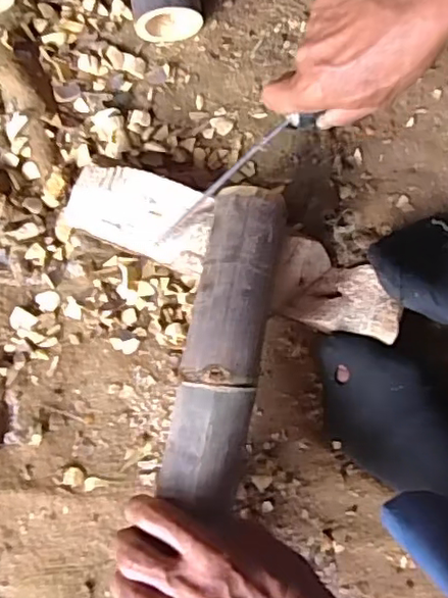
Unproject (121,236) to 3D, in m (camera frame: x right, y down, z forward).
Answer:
(-0.091, -0.058, 0.560)

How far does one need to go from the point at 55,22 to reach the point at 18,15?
3.6 cm

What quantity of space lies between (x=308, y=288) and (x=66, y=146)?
269mm

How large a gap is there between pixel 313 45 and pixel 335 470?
13.85 inches

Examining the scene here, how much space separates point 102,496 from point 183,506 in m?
0.12

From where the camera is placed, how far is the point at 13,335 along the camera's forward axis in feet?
1.86

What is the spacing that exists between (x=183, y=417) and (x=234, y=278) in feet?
0.36

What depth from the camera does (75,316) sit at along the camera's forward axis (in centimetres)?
57.3

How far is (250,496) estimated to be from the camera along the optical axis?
0.54 metres

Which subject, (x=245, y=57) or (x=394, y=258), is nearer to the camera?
(x=394, y=258)

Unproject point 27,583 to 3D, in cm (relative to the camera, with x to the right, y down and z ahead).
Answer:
(-15.9, 22.9, 53.2)

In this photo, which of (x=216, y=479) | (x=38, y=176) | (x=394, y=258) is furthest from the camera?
(x=38, y=176)

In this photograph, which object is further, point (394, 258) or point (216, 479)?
point (394, 258)

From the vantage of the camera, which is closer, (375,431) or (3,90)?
(375,431)

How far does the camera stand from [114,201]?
0.55 m

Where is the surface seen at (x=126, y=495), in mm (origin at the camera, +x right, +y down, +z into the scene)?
(-82, 163, 541)

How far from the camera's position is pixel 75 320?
22.54 inches

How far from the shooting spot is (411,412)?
1.671 feet

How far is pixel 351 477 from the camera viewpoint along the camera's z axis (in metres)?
0.55

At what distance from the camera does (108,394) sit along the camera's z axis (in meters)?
0.56

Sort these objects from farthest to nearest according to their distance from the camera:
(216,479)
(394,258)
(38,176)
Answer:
(38,176)
(394,258)
(216,479)

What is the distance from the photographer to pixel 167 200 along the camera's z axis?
558mm

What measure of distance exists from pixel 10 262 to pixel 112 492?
0.728ft
